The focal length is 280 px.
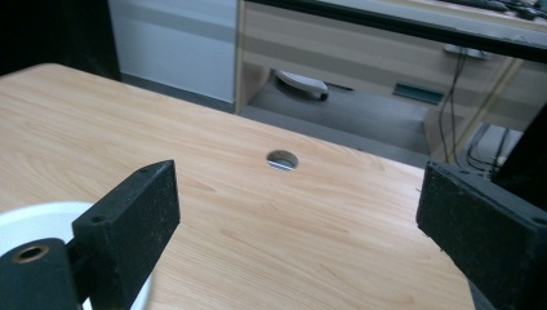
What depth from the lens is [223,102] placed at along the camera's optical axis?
1.61 meters

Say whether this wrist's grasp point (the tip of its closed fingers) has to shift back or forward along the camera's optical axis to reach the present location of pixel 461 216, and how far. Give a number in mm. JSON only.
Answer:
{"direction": "back", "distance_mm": 38}

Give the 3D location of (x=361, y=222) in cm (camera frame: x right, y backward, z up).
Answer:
(11.4, -36.0, -8.8)

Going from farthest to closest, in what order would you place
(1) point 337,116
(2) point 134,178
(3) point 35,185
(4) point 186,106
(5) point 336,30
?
(1) point 337,116 → (5) point 336,30 → (4) point 186,106 → (3) point 35,185 → (2) point 134,178

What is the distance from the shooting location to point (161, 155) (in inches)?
16.12

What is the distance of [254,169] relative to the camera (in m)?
0.41

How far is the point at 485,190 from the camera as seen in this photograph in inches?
2.79

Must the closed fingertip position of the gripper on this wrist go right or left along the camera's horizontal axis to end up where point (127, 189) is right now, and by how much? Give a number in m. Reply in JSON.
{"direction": "left", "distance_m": 0.047}

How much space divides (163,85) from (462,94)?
1.55m

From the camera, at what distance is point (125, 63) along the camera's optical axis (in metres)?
1.64

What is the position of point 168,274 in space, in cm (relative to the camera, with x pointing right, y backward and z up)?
(-10.3, -27.5, -11.8)

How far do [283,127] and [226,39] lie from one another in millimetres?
549

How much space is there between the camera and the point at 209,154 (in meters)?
0.43

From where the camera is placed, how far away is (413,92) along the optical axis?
1298 mm

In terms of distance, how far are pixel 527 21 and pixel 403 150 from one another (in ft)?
2.47

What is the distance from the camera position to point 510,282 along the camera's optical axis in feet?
0.20

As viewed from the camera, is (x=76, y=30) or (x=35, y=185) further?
(x=76, y=30)

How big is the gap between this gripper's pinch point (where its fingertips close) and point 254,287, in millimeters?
208

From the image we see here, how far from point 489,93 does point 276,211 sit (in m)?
1.30

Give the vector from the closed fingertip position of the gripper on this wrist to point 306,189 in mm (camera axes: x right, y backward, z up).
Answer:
(38, -281, -42)

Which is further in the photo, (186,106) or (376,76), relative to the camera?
(376,76)

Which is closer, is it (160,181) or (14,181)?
(160,181)

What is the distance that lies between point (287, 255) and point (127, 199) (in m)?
0.27

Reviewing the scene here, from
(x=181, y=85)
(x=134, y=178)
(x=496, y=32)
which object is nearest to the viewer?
(x=134, y=178)

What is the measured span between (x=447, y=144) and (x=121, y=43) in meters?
1.83

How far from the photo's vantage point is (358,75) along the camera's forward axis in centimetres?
133.5

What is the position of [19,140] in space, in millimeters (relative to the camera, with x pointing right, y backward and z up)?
(-359, -395, 21)
